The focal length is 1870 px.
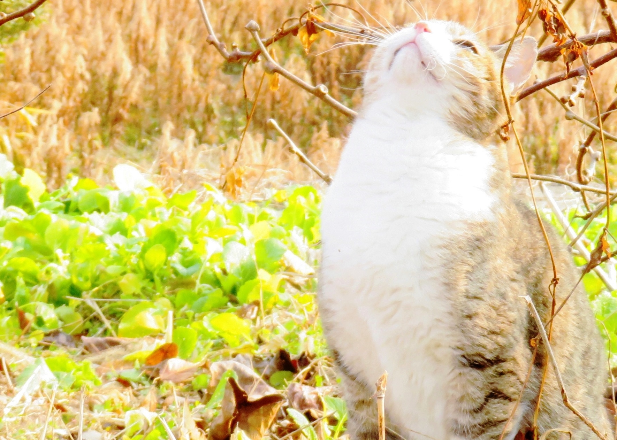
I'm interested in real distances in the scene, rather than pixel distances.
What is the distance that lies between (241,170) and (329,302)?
4.09 feet

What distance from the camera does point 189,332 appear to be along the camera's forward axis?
631cm

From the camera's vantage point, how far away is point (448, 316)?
3.78 meters

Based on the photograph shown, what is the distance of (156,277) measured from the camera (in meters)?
7.41

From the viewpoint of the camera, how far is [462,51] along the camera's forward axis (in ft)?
14.0

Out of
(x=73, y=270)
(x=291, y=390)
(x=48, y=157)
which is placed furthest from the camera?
(x=48, y=157)

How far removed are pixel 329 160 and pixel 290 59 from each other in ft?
10.7

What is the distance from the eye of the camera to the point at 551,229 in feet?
16.5

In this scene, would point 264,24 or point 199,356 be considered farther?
point 264,24

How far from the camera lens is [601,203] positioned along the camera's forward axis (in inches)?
248

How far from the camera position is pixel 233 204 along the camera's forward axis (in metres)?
9.39

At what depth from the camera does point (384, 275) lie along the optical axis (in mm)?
3868

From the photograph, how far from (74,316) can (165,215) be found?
4.47 feet

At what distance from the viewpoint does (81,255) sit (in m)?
7.42

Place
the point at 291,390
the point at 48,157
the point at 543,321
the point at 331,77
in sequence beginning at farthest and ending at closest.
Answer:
the point at 331,77
the point at 48,157
the point at 291,390
the point at 543,321

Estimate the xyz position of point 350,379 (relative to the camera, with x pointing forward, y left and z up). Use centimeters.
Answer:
(415, -9, -35)

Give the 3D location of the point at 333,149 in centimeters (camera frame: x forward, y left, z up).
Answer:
(1251, -17, 47)

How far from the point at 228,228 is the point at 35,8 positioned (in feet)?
17.9

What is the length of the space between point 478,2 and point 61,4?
138 inches

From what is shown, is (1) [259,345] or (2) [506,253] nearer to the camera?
(2) [506,253]

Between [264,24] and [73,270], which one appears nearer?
[73,270]

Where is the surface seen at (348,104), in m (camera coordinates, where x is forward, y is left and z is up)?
(15.94, -0.34, 0.98)

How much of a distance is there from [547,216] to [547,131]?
21.7 feet
